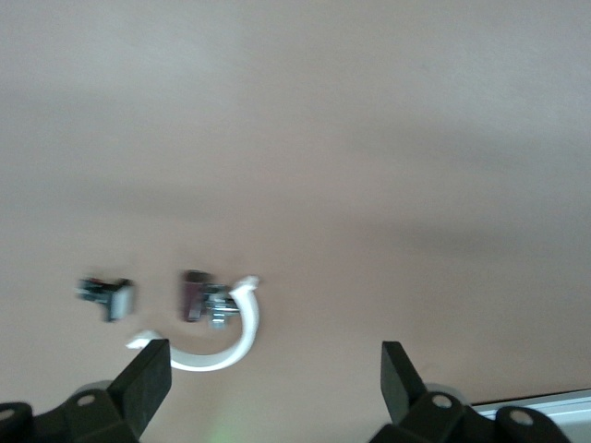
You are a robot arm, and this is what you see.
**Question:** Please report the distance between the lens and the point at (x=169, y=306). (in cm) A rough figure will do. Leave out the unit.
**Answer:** 48

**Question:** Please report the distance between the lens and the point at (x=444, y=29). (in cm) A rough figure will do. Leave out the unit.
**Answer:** 35

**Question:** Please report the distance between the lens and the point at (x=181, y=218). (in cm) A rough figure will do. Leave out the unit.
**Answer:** 43

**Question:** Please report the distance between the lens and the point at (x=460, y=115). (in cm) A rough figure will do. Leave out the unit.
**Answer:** 38

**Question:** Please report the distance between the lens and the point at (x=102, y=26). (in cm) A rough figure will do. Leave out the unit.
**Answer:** 36

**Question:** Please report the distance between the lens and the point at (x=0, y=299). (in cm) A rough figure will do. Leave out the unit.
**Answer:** 49

